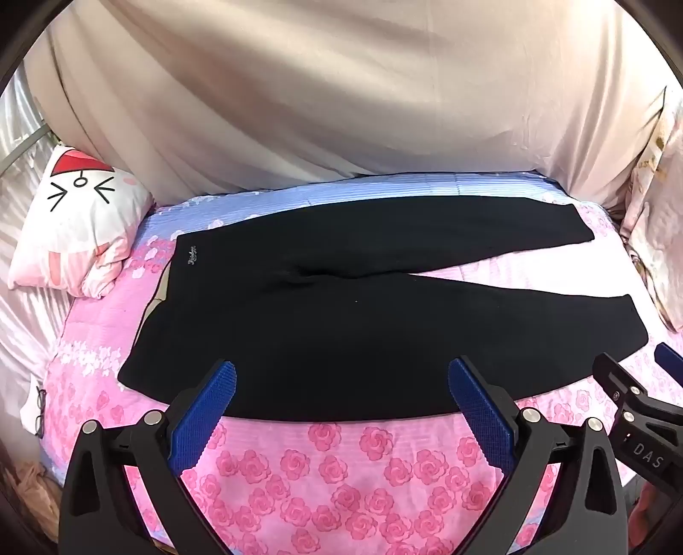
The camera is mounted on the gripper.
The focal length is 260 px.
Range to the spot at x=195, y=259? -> 43.2 centimetres
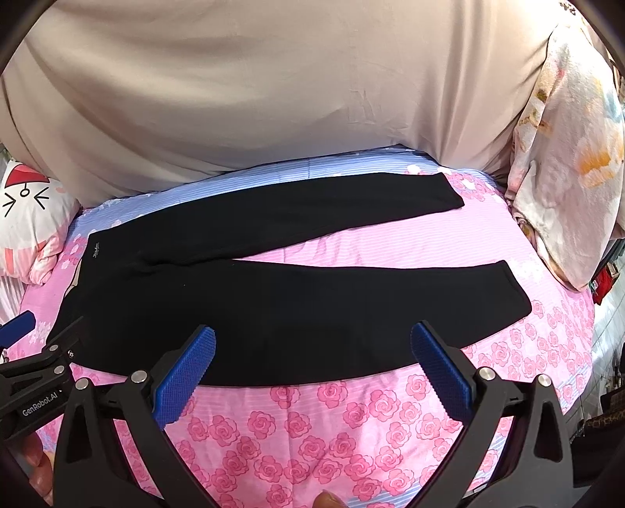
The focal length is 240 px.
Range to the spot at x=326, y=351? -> 27.1 centimetres
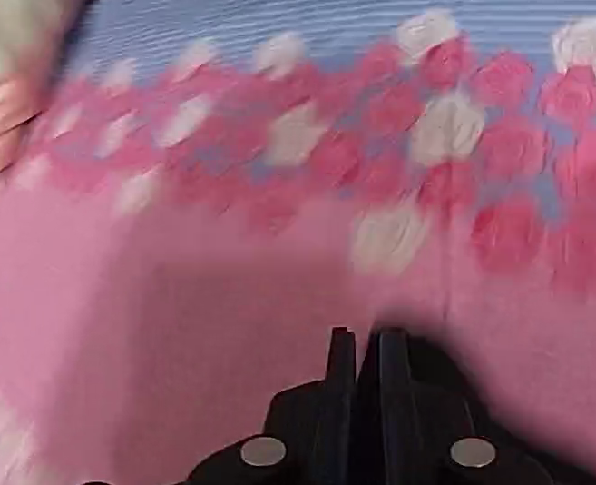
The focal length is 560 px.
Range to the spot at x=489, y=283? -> 20.8 centimetres
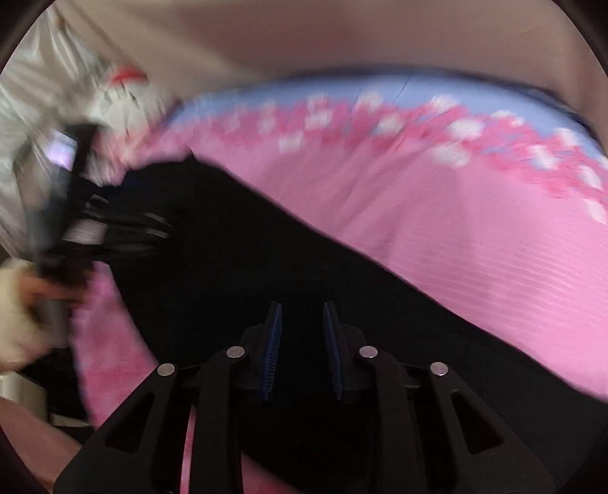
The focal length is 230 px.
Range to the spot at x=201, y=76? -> 43.7 centimetres
